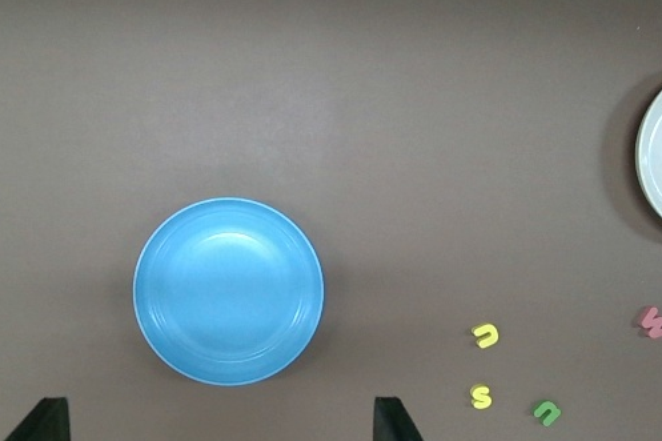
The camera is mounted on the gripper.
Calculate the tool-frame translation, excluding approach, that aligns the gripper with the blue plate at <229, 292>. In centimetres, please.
1.8 centimetres to the left; 5.7 centimetres down.
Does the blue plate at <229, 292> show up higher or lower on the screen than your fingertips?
Higher.
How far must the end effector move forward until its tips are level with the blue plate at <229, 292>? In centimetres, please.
Approx. 39.0 centimetres.
